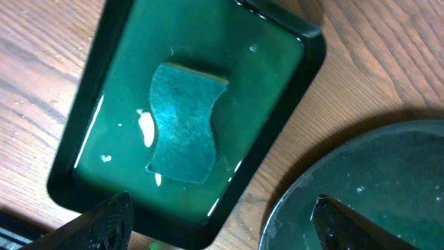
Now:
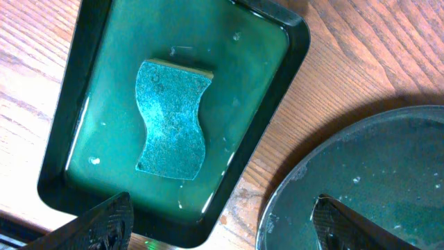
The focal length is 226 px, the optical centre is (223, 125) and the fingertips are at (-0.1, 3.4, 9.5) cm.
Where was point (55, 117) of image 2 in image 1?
[70, 115]
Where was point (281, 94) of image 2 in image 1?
[294, 104]
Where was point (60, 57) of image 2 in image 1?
[76, 56]
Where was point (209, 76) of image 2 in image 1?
[225, 82]
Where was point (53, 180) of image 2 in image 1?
[62, 178]
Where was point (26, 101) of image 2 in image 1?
[39, 97]
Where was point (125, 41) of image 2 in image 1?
[142, 42]
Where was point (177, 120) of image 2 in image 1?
[190, 123]
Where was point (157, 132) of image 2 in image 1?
[169, 134]
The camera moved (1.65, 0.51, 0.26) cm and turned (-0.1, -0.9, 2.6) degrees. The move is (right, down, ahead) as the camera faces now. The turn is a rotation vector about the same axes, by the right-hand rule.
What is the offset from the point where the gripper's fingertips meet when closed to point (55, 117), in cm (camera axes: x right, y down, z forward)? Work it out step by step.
Same point in image 1: (70, 115)
Lens distortion: small
Without the rotation = (70, 115) rotated by (0.1, 0.9, -2.6) degrees = (75, 122)
Parallax in x = 75 − 55 = 20 px
Pixels from centre = 75 − 223 = -148 px
Depth = (focal length × move right − pixels from centre × move ahead) ÷ parallax = (226 × 1.65 − (-148) × 0.26) ÷ 20 = (372.9 − (-38.48)) ÷ 20 = 411.38 ÷ 20 = 20.6 cm
Right of the camera ≈ -15.5 cm
Down from the camera ≈ -0.7 cm
From the fingertips = (right, down, depth) − fingertips = (-15.5, -0.7, 20.6) − (-0.1, 3.4, 9.5) = (-15.4, -4.1, 11.1) cm
Between the fingers? no
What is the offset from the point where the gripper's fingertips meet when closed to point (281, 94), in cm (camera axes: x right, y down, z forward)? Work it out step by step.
Same point in image 1: (294, 104)
Lens distortion: small
Without the rotation = (294, 104) rotated by (0.1, 0.9, -2.6) degrees = (297, 100)
Parallax in x = 297 − 281 = 16 px
Pixels from centre = 297 − 223 = 74 px
Depth = (focal length × move right − pixels from centre × move ahead) ÷ parallax = (226 × 1.65 − 74 × 0.26) ÷ 16 = (372.9 − 19.24) ÷ 16 = 353.66 ÷ 16 = 22.1 cm
Right of the camera = (x − centre x) × depth ÷ focal length = (281 − 223) × 22.1 ÷ 226 = 5.7 cm
Down from the camera = (y − centre y) × depth ÷ focal length = (94 − 125) × 22.1 ÷ 226 = -3.0 cm
From the fingertips = (right, down, depth) − fingertips = (5.7, -3.0, 22.1) − (-0.1, 3.4, 9.5) = (5.8, -6.4, 12.6) cm
Between the fingers? no
